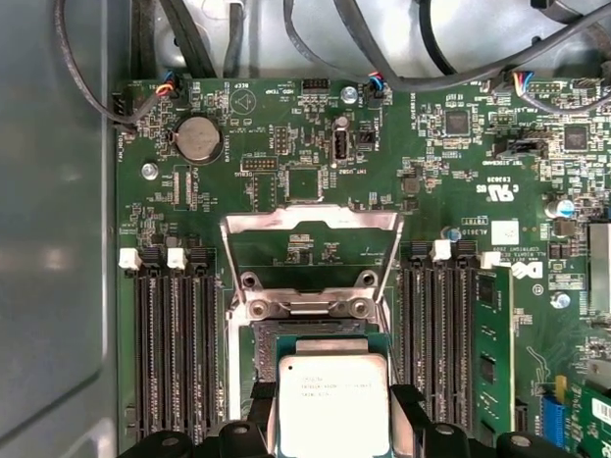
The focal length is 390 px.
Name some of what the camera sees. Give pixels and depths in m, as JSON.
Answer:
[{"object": "green circuit board", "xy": [404, 158], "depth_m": 0.185}, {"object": "thin silver frame-shaped cpu cover", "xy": [286, 220], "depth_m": 0.181}]

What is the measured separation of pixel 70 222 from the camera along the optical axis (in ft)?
0.494

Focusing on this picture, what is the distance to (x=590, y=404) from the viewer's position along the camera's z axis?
15.7 centimetres

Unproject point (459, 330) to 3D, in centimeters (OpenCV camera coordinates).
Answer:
(7.2, 4.8, 18.0)

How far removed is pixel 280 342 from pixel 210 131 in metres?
0.099

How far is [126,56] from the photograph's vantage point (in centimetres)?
19.4

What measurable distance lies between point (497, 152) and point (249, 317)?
0.139 meters

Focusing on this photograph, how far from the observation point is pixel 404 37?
19.9cm

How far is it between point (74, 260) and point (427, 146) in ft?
0.533

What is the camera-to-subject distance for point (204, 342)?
177 millimetres

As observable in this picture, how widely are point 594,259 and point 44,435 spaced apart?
239 millimetres

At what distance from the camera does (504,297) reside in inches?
6.06

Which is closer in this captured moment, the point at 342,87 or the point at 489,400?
the point at 489,400

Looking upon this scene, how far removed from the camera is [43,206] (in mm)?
136

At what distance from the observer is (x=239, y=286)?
0.177 metres

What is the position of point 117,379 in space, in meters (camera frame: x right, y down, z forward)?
(-0.088, 0.070, 0.180)
